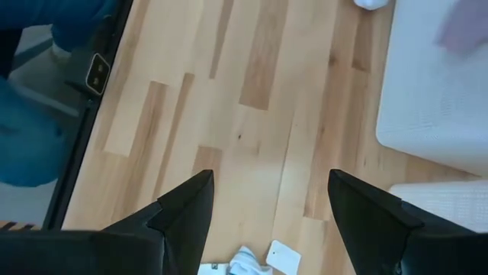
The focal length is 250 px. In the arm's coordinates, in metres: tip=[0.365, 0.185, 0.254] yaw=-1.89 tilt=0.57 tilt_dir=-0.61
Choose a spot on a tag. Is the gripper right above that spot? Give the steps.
Tag: pixel (281, 256)
Spot straight below the gripper: (220, 183)
Error right in the image ≈ 0.093 m
Error up in the image ≈ -0.107 m
Image right, in the arm's axes = (cos(yaw), sin(yaw)) = (cos(-1.89), sin(-1.89)) = (-0.314, -0.949)
Image up, in the arm's axes = (-sin(yaw), cos(yaw)) = (0.949, -0.314)
Move = error right · image right + error up · image up = 0.093 · (-0.314, -0.949) + (-0.107) · (0.949, -0.314) = (-0.131, -0.055) m
Target = tip + move = (0.365, 0.185) + (-0.131, -0.055) = (0.234, 0.130) m
Distance to move = √((-0.131)² + (-0.055)²) = 0.142 m
Lined up (within 0.02 m)? 0.142 ≥ 0.02, so no
